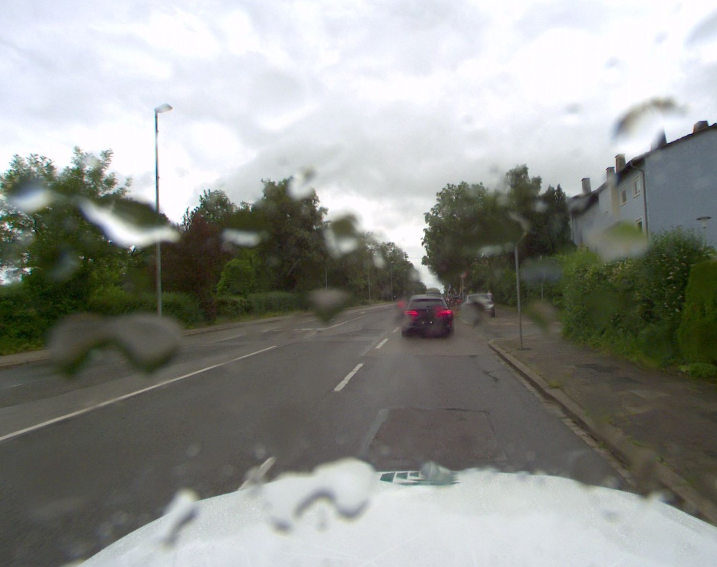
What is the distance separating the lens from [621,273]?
29.9 ft

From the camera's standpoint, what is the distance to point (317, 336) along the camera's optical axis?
17.2m

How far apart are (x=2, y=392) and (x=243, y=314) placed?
29841 mm

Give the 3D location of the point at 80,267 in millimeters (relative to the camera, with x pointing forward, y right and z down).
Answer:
(20125, -10704, -585)

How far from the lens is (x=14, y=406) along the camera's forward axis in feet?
21.3

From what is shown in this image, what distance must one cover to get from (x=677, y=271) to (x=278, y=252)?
4278cm

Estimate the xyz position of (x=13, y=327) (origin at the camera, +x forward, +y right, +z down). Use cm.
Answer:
(1704, -1116, 145)

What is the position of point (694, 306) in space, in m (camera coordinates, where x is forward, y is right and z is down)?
(6.90, 5.28, 0.36)

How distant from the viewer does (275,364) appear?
10514mm

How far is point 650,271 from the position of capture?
7.86 meters

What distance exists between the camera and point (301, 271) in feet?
160

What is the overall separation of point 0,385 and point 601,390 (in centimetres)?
770

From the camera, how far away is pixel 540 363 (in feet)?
28.6

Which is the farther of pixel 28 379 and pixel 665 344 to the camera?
pixel 665 344

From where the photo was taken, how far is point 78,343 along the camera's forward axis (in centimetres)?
1897

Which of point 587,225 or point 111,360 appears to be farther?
point 587,225

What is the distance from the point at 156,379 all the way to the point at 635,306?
29.9 feet

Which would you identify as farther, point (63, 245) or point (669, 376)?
point (63, 245)

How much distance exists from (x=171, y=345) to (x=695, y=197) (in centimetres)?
2898

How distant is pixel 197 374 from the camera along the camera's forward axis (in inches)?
368

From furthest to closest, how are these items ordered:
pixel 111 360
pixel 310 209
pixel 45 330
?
pixel 310 209 > pixel 45 330 > pixel 111 360

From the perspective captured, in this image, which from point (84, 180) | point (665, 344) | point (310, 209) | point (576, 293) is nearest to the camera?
point (665, 344)

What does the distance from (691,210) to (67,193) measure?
31.2 m
